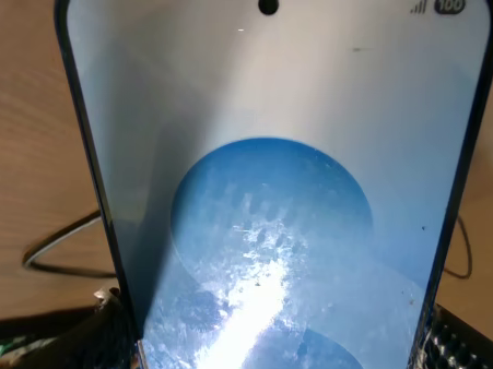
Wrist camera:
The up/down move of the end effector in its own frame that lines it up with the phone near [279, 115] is 0.056m up.
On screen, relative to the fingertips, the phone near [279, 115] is higher.
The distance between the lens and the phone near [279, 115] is 0.068m.
